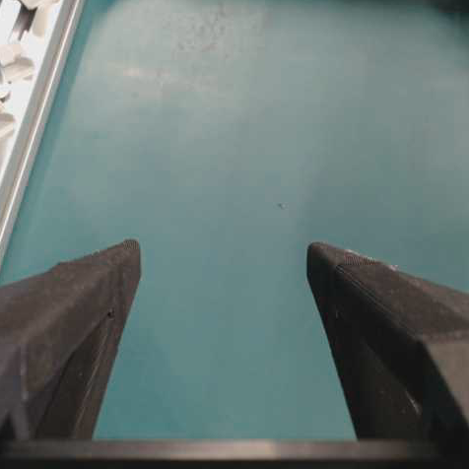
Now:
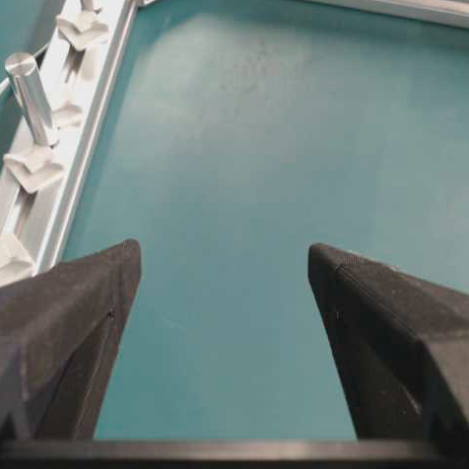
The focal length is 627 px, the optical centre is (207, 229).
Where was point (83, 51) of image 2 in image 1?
[34, 10]
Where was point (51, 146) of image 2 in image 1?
[2, 99]
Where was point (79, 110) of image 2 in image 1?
[31, 64]
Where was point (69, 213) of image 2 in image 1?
[23, 169]
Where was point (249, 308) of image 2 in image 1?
[213, 259]
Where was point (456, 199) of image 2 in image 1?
[421, 145]
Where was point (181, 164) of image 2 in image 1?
[140, 121]
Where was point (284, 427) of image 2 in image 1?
[252, 374]
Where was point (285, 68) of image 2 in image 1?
[243, 27]
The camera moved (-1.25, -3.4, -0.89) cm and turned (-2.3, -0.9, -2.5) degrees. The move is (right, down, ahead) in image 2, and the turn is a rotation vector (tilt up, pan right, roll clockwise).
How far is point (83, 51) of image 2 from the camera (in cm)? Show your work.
Same point in image 1: (34, 10)
Lens distortion: small
Corrected for the turn = (34, 10) rotated by (2.3, 0.9, 2.5) degrees = (52, -25)
Shift in y = -25 - 51 = -76 px
Pixels from centre = -25 - 229 = -254 px
Depth = (focal length * move down - pixels from centre * move ahead) / shift = (627 * (-3.4) - (-254) * (-0.89)) / (-76) = (-2131.8 - 226.06) / (-76) = -2357.86 / (-76) = 31.0 cm
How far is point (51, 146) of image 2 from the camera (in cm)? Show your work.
Same point in image 1: (2, 99)
Lens distortion: small
Corrected for the turn = (2, 99) rotated by (2.3, 0.9, 2.5) degrees = (17, 65)
Shift in y = 65 - 146 = -81 px
Pixels from centre = 65 - 229 = -164 px
Depth = (focal length * move down - pixels from centre * move ahead) / shift = (627 * (-3.4) - (-164) * (-0.89)) / (-81) = (-2131.8 - 145.96) / (-81) = -2277.76 / (-81) = 28.1 cm
